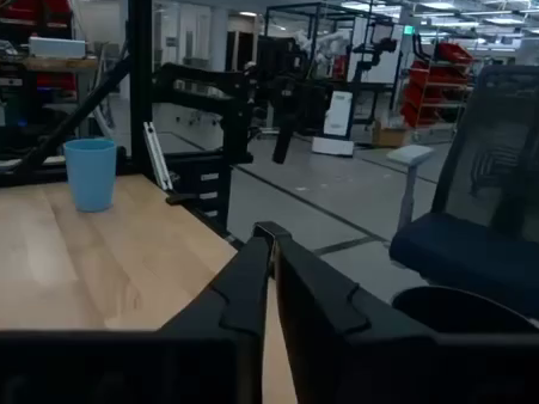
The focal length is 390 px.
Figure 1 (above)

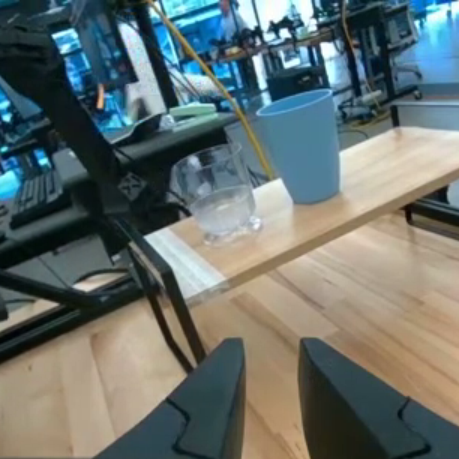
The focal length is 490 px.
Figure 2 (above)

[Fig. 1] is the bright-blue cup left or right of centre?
left

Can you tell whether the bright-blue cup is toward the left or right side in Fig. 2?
right

